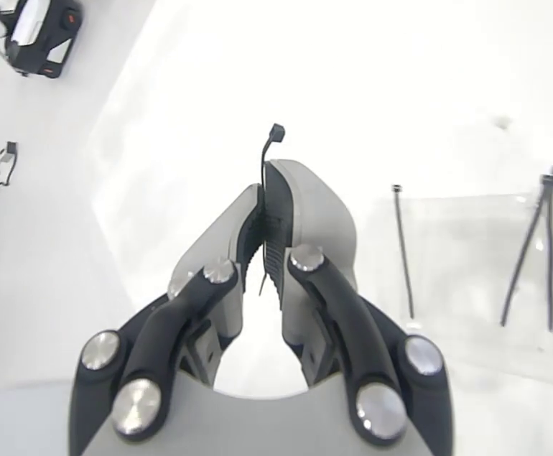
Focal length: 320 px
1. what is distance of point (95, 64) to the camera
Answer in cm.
Roughly 209.2 centimetres.
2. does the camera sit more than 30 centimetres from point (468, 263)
No.
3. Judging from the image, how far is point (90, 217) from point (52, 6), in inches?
Roughly 63.8 inches.
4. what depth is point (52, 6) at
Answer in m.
Roughly 2.066 metres.
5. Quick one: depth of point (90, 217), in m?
Roughly 2.021 metres.
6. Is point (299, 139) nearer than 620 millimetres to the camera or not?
Yes.
